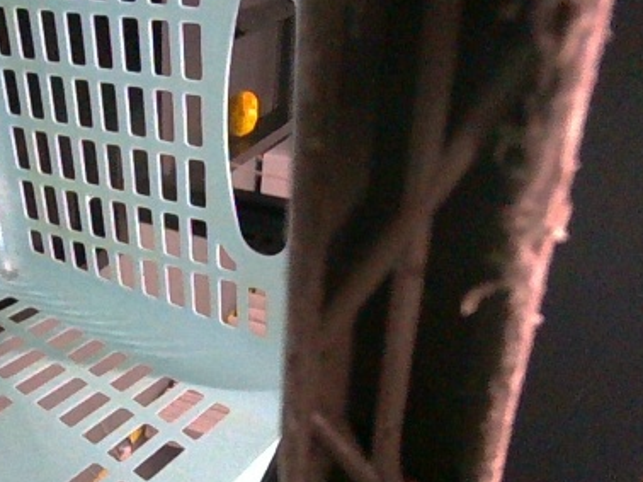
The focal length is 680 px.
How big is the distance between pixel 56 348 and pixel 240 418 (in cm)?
10.2

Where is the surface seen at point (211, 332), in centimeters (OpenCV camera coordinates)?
(-5.1, 4.2, 30.8)

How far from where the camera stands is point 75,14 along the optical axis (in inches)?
11.45

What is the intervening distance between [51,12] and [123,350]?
150 mm

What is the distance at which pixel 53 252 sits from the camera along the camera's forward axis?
34.5 cm

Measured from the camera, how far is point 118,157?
30.0cm

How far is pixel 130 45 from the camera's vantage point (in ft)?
1.037

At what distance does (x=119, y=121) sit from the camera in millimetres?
290

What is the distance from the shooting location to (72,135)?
1.000ft

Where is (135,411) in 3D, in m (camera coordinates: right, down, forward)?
(-0.078, 0.071, 0.273)

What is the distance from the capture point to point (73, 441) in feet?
0.852

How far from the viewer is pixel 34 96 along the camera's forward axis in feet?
1.004

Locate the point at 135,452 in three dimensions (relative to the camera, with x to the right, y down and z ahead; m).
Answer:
(-0.073, 0.082, 0.254)

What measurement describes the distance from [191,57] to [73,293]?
0.432 ft

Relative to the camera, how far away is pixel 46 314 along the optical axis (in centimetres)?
33.2
